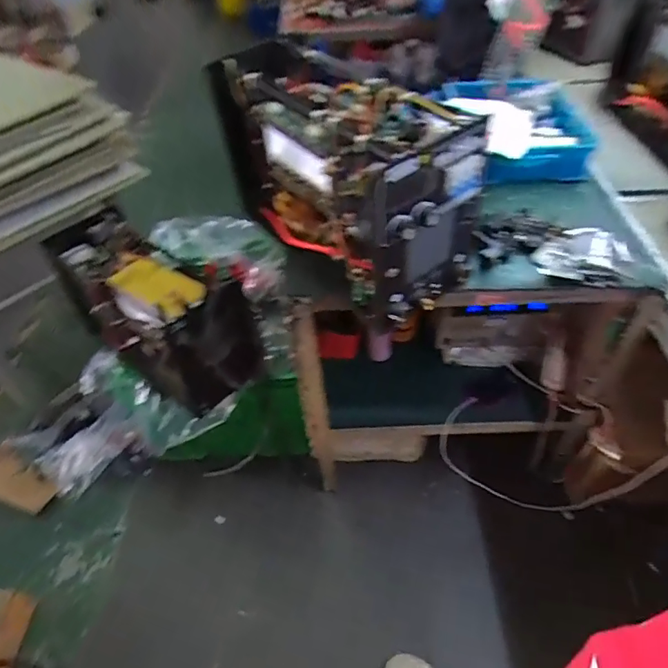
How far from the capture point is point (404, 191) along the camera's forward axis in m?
0.614

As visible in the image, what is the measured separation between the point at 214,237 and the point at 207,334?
706mm

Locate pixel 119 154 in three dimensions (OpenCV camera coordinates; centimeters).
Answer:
(-53.4, -44.6, 123.1)

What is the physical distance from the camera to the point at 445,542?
1.417 meters

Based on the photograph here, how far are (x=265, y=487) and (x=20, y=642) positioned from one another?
0.664m

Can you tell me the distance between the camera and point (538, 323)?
1232 millimetres

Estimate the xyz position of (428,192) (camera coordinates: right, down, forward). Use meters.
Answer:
(0.124, -0.184, 0.643)

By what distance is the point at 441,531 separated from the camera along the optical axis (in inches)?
56.22

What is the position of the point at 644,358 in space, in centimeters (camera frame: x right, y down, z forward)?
(67.3, 5.3, 107.2)

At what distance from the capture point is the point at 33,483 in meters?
1.463

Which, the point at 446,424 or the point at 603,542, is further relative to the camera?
the point at 603,542

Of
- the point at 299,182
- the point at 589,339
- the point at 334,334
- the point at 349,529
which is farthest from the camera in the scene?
the point at 349,529

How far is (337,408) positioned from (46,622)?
0.866m

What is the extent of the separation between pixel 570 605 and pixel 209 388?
1.116m

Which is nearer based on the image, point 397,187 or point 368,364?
point 397,187

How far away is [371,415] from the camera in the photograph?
3.987 feet

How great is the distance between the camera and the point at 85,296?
114.0 centimetres

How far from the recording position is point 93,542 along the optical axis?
57.18 inches

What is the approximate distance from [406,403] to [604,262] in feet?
1.925

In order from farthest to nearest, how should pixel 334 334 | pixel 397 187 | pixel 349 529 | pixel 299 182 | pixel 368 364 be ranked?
pixel 349 529
pixel 368 364
pixel 334 334
pixel 299 182
pixel 397 187

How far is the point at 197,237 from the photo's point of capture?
1609 mm

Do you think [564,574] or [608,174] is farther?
[564,574]

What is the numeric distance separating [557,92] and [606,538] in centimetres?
121.8
